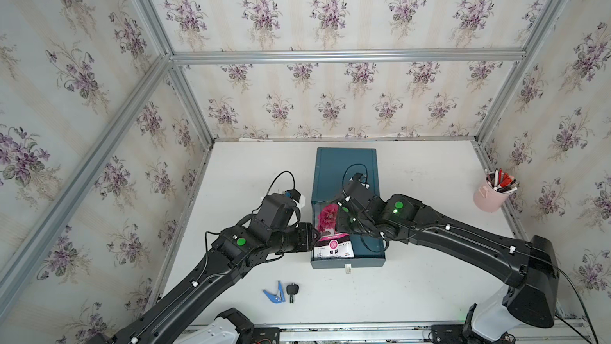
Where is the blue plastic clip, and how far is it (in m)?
(279, 298), 0.801 m
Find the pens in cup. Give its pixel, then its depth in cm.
(501, 182), 96.9 cm
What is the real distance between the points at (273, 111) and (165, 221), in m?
0.554
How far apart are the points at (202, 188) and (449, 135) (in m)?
1.051
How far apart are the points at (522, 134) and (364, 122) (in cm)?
58.3
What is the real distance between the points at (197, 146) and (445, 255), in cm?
104.3
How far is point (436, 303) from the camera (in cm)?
81.7
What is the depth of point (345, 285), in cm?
84.0
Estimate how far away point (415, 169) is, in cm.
112.8
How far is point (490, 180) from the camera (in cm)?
96.1
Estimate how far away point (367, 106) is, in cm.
115.6
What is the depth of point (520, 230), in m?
1.013
